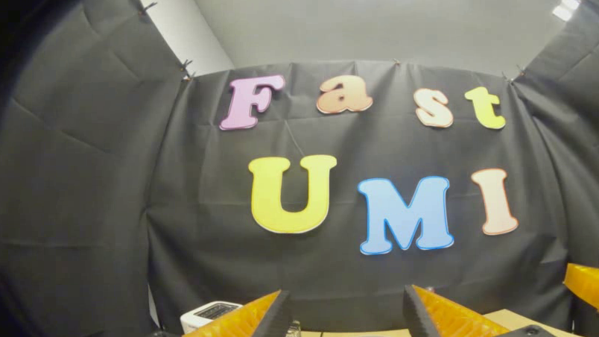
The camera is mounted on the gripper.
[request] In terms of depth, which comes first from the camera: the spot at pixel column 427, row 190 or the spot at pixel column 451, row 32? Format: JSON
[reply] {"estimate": "spot at pixel column 427, row 190"}
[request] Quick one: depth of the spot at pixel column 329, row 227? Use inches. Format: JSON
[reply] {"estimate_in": 32.5}
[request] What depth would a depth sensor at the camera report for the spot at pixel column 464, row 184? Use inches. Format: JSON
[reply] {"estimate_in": 30.6}
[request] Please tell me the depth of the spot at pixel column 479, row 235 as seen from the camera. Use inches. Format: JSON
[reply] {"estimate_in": 26.7}
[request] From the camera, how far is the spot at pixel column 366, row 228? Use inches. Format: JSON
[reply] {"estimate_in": 31.5}
